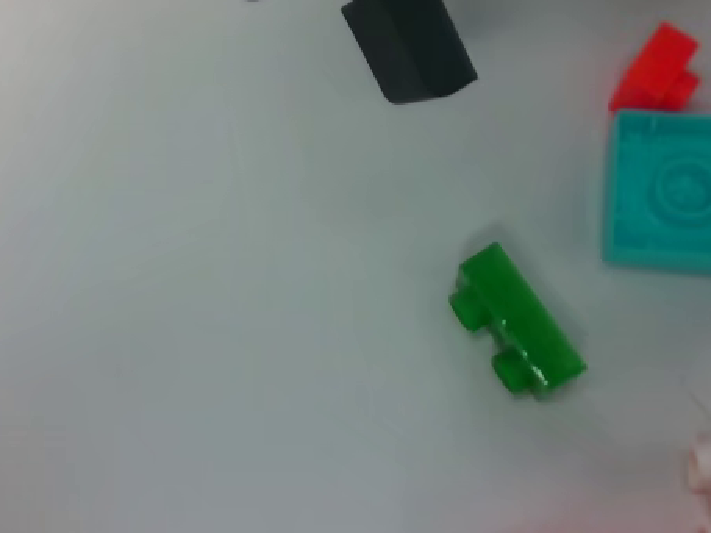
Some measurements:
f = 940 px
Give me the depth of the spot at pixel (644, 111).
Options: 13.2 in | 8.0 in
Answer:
8.0 in
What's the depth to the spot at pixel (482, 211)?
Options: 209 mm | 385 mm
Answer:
209 mm
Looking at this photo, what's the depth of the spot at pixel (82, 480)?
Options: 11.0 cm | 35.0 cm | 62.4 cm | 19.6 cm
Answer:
19.6 cm
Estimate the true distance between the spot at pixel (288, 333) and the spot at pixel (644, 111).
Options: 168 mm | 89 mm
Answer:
89 mm
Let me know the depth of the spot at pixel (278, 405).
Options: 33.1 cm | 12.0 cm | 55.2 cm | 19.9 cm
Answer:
19.9 cm
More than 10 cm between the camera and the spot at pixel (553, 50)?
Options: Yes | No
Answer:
Yes
